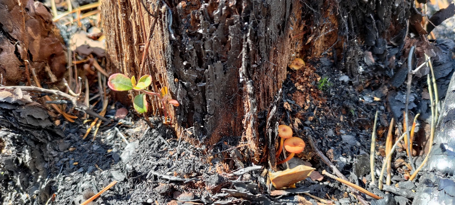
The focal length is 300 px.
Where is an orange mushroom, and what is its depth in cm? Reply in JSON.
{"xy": [283, 135], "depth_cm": 17.3}
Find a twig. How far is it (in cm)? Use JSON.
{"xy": [407, 103], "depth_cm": 19.0}
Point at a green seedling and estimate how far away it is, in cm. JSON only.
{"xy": [141, 88], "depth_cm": 16.0}
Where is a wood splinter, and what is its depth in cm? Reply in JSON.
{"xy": [351, 185], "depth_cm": 17.3}
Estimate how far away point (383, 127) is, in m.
0.20
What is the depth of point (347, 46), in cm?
22.4
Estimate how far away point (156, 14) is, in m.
0.15
